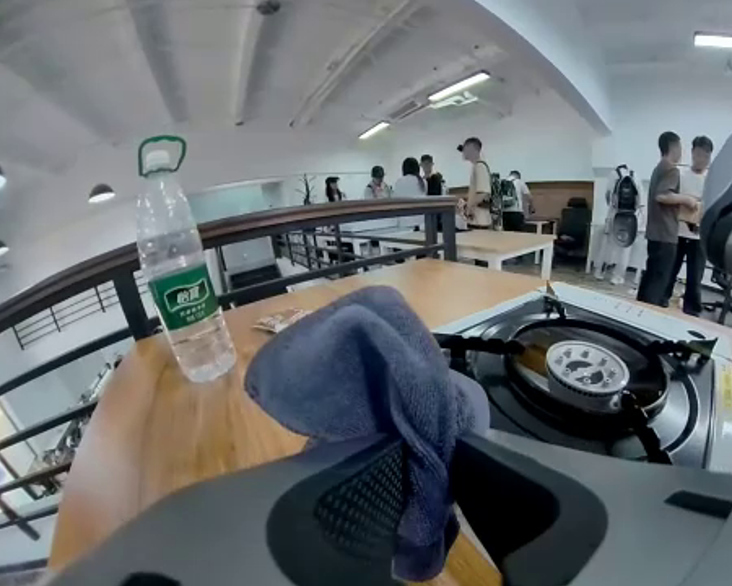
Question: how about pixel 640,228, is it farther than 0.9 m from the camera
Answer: Yes

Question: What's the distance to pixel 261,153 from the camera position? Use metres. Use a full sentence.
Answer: The estimated depth of pixel 261,153 from the camera is 5.02 m.

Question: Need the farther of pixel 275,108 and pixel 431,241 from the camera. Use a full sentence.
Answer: Between pixel 275,108 and pixel 431,241, the greater distance from the camera belongs to pixel 275,108.

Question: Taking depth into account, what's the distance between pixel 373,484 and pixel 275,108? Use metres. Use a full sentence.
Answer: Measured in 3D, the distance from pixel 373,484 to pixel 275,108 is 6.03 m.

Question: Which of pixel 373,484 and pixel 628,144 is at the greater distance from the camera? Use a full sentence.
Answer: Of pixel 373,484 and pixel 628,144, the more remote from the camera is pixel 628,144.

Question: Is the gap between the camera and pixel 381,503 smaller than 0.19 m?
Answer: Yes

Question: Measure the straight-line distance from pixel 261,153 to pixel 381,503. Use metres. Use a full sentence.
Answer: Going straight from pixel 261,153 to pixel 381,503 covers 6.27 m.

